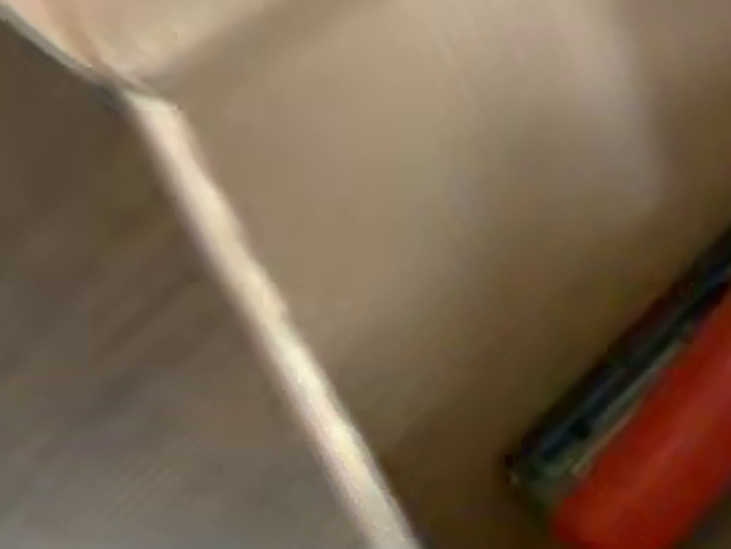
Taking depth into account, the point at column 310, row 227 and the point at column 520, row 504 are 8.6 centimetres apart.
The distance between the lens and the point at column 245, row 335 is 19.6 centimetres.
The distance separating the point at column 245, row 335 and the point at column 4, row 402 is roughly 5.6 centimetres.
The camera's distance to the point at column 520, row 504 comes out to 21.5 centimetres.
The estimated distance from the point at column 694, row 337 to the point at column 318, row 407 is 8.1 centimetres.
